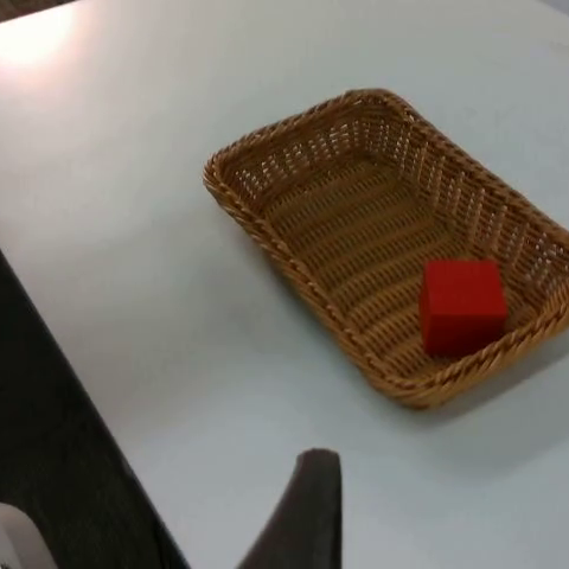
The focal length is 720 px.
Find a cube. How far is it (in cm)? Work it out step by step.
Pixel: (461, 302)
Endpoints: (420, 308), (506, 308)
Span in pixels = 506 − 420 = 86 px
True span ≈ 5.8 cm
Depth = focal length × true span / span in pixels = 720 × 5.8 / 86 = 48.6 cm
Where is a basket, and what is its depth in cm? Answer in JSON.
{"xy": [351, 190], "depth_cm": 63.0}
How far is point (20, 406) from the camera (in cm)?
139.2
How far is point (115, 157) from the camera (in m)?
0.68
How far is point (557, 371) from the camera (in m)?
0.52
